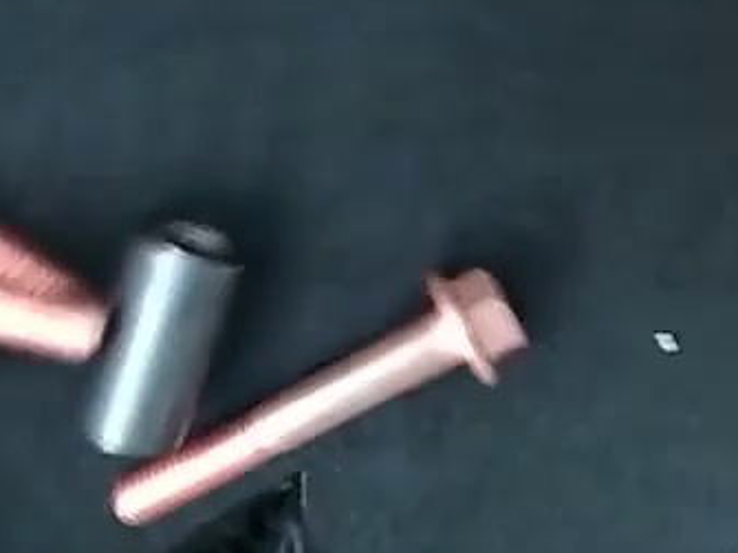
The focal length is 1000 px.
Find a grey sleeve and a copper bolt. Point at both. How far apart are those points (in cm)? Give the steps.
Grey sleeve: at (157, 338), depth ≈ 16.1 cm
Copper bolt: at (322, 397), depth ≈ 17.7 cm
Difference across the image ≈ 2.8 cm
Depth difference = 17.7 - 16.1 = 1.6 cm
Distance = √(difference across the image² + depth difference²) = √(2.8² + 1.6²) = 3.2 cm
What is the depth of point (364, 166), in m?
0.158
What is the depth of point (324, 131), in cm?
15.3
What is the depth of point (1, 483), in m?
0.179
